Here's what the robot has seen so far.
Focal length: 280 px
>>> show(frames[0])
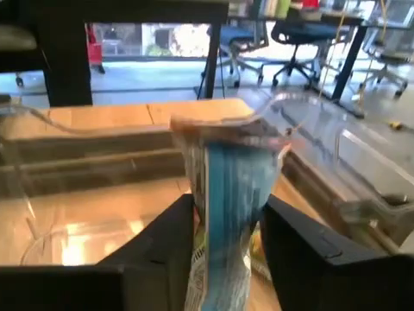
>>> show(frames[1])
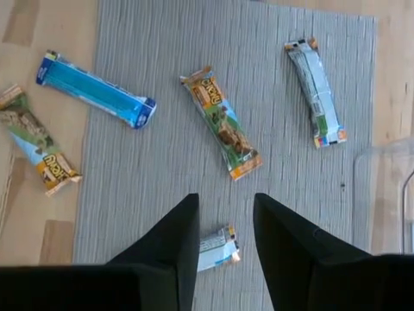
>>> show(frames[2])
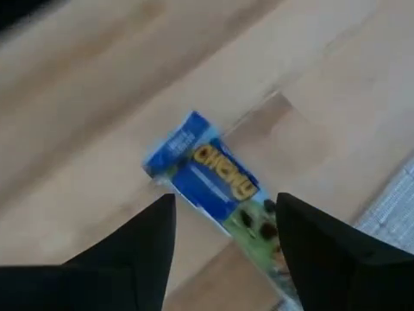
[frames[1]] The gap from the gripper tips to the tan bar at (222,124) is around 225 millimeters.
